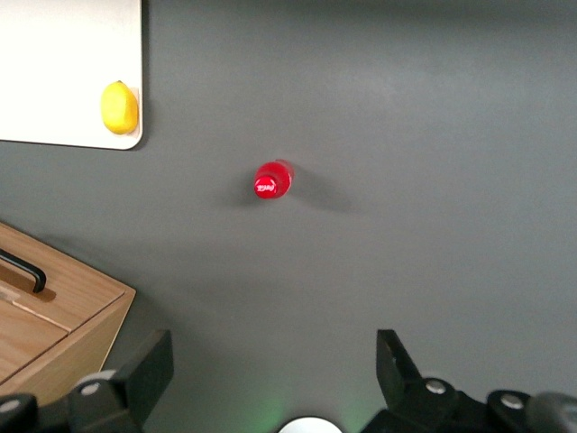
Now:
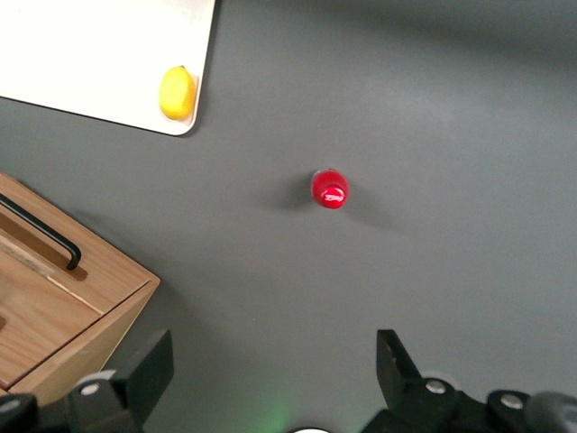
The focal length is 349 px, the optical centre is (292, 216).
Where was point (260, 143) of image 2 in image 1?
[208, 145]
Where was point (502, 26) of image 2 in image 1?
out of view
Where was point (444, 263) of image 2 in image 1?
[410, 237]
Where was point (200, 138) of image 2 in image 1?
[151, 148]
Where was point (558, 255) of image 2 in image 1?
[524, 214]
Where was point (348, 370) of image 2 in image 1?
[332, 355]
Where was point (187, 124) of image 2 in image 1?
[136, 136]
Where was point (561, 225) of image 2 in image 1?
[521, 182]
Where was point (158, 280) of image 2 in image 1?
[133, 291]
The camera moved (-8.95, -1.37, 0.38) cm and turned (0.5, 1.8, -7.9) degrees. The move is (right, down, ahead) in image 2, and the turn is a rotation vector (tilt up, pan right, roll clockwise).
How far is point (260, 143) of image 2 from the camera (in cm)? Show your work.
Match in image 1: (208, 145)
Lens distortion: small
Without the rotation = (208, 145) rotated by (-0.5, -1.8, 7.9) degrees = (207, 136)
Parallax in x = 207 - 260 = -53 px
Pixels from centre = 207 - 292 = -85 px
Depth = (focal length · move right - pixels from centre · move ahead) / parallax = (349 · (-8.95) - (-85) · 0.38) / (-53) = (-3123.55 - (-32.3)) / (-53) = -3091.25 / (-53) = 58.3 cm
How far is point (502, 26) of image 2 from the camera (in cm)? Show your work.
Match in image 1: out of view, so can't triangulate
Depth by eye ≈ 54.1 cm
